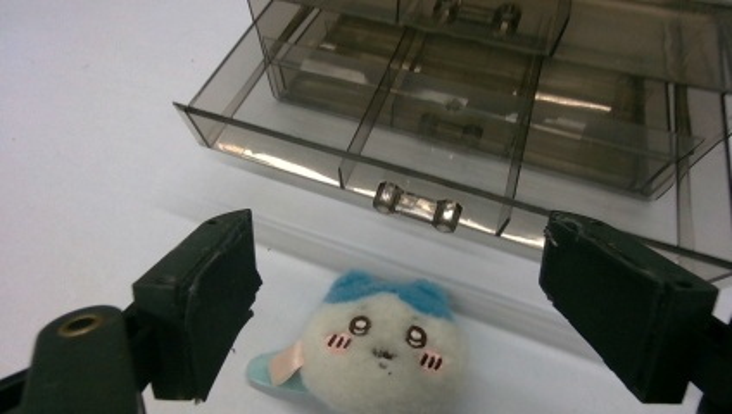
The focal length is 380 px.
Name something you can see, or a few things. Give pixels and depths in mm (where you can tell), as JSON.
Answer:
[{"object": "open drawer", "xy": [363, 152]}, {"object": "plush toy", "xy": [384, 340], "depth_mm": 135}]

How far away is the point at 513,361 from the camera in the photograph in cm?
16.2

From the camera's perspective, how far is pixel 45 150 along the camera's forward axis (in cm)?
22.9

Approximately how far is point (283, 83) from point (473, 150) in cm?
12.4

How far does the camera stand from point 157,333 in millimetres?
64

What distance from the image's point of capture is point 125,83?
263mm

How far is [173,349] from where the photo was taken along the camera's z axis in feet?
0.211

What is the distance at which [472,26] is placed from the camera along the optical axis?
0.512 feet

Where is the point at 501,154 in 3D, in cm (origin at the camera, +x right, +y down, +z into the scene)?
(7.8, -3.1, 21.3)

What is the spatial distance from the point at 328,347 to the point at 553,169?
0.532 feet

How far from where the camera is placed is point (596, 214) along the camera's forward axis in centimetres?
20.0

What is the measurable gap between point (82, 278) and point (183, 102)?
127mm

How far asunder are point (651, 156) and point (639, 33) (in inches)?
2.74

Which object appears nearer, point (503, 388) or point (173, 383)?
point (173, 383)

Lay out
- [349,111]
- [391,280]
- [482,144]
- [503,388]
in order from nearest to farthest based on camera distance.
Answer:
[503,388] < [391,280] < [482,144] < [349,111]

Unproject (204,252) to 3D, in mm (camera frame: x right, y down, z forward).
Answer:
(-31, 9, 72)

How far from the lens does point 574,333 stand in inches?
6.63

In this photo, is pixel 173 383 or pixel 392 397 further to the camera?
pixel 392 397
